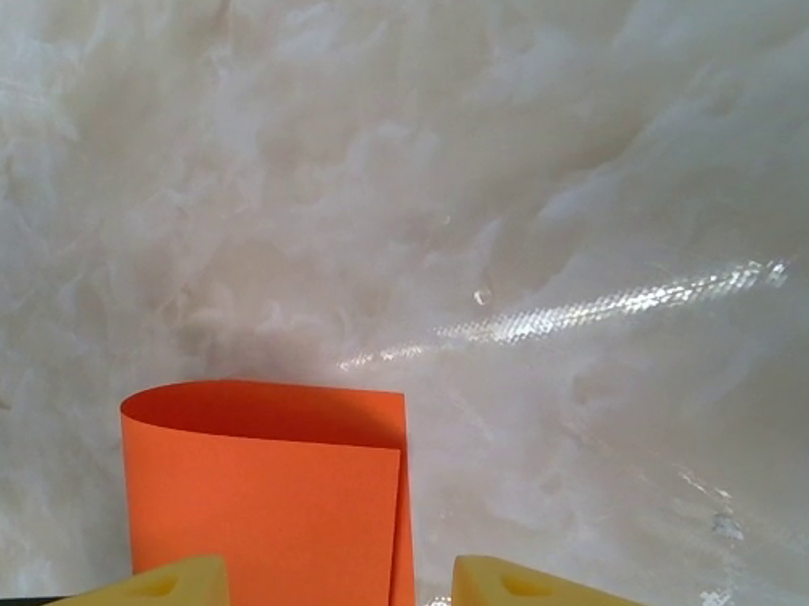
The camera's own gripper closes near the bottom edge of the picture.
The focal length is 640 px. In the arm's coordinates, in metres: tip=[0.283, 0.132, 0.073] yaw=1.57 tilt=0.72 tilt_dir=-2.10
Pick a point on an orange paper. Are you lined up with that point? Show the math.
Orange paper: at (281, 479)
Going straight down, the gripper lands at: (510, 474)
Offset right in the image ≈ -0.051 m
Offset up in the image ≈ -0.005 m
Image right, in the arm's axes = (cos(yaw), sin(yaw)) = (cos(1.57), sin(1.57)) = (0.001, 1.000)
Image up, in the arm's axes = (-sin(yaw), cos(yaw)) = (-1.000, 0.001)
Move = offset right × image right + offset up × image up = -0.051 × (0.001, 1.000) + (-0.005) × (-1.000, 0.001) = (0.005, -0.051) m
Target = tip + move = (0.283, 0.132) + (0.005, -0.051) = (0.288, 0.081) m
Distance to move = √(0.005² + (-0.051)²) = 0.051 m
Lined up (within 0.02 m)? 0.051 ≥ 0.02, so no
